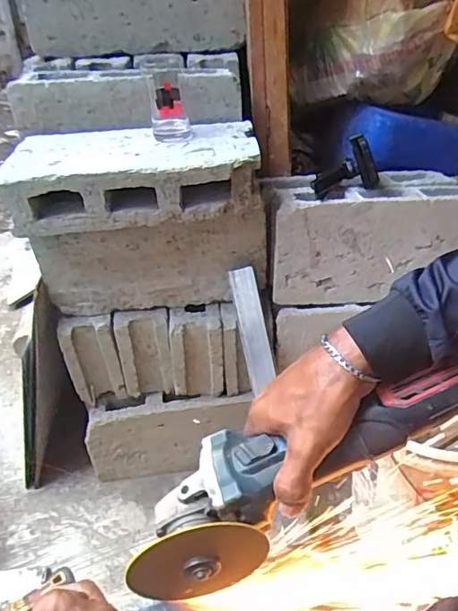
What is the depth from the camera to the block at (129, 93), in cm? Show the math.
Opposite edges: (6, 96), (241, 89)
Physical size across the line of sight ~ 43.5 cm
Apparent size = sqrt((241 - 6)**2 + (96 - 89)**2) = 235 px
Focal length ~ 510 px
Depth = focal length * physical size / apparent size = 510 * 43.5 / 235 = 94.4 cm
